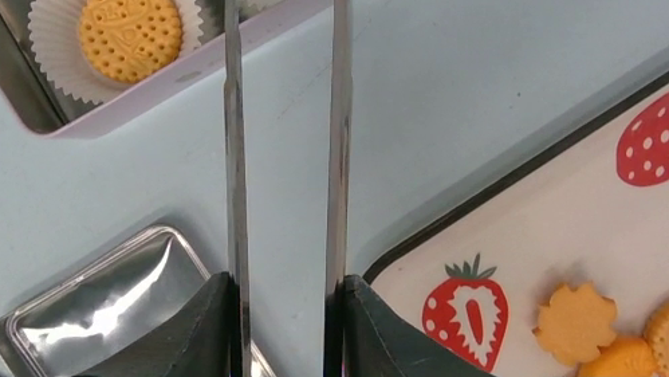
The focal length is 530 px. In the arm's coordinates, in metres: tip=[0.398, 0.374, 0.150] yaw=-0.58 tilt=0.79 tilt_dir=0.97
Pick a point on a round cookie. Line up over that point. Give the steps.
Round cookie: pixel (129, 31)
Spot straight below the gripper: (287, 231)
Error right in the picture ≈ -0.073 m
Error up in the picture ≈ 0.099 m
Picture right, in the arm's axes = (cos(yaw), sin(yaw)) = (cos(-0.58), sin(-0.58)) = (0.836, -0.548)
Picture up, in the arm's axes = (-sin(yaw), cos(yaw)) = (0.548, 0.836)
Move = error right · picture right + error up · picture up = -0.073 · (0.836, -0.548) + 0.099 · (0.548, 0.836) = (-0.007, 0.123) m
Target = tip + move = (0.398, 0.374) + (-0.007, 0.123) = (0.391, 0.497) m
Distance to move = √((-0.007)² + 0.123²) = 0.123 m
Lined up already (within 0.02 m)? 0.123 ≥ 0.02, so no
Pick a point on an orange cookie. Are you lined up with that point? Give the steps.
Orange cookie: pixel (575, 319)
Spot straight below the gripper: (287, 231)
Error right in the picture ≈ 0.147 m
Error up in the picture ≈ -0.045 m
Picture right, in the arm's axes = (cos(yaw), sin(yaw)) = (cos(-0.58), sin(-0.58)) = (0.836, -0.548)
Picture up, in the arm's axes = (-sin(yaw), cos(yaw)) = (0.548, 0.836)
Move = error right · picture right + error up · picture up = 0.147 · (0.836, -0.548) + (-0.045) · (0.548, 0.836) = (0.098, -0.118) m
Target = tip + move = (0.398, 0.374) + (0.098, -0.118) = (0.496, 0.256) m
Distance to move = √(0.098² + (-0.118)²) = 0.153 m
Lined up (within 0.02 m)? 0.153 ≥ 0.02, so no
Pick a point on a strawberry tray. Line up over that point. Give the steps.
Strawberry tray: pixel (609, 209)
Spot straight below the gripper: (287, 231)
Error right in the picture ≈ 0.168 m
Error up in the picture ≈ 0.011 m
Picture right, in the arm's axes = (cos(yaw), sin(yaw)) = (cos(-0.58), sin(-0.58)) = (0.836, -0.548)
Picture up, in the arm's axes = (-sin(yaw), cos(yaw)) = (0.548, 0.836)
Move = error right · picture right + error up · picture up = 0.168 · (0.836, -0.548) + 0.011 · (0.548, 0.836) = (0.146, -0.083) m
Target = tip + move = (0.398, 0.374) + (0.146, -0.083) = (0.544, 0.291) m
Distance to move = √(0.146² + (-0.083)²) = 0.168 m
Lined up already (within 0.02 m)? 0.168 ≥ 0.02, so no
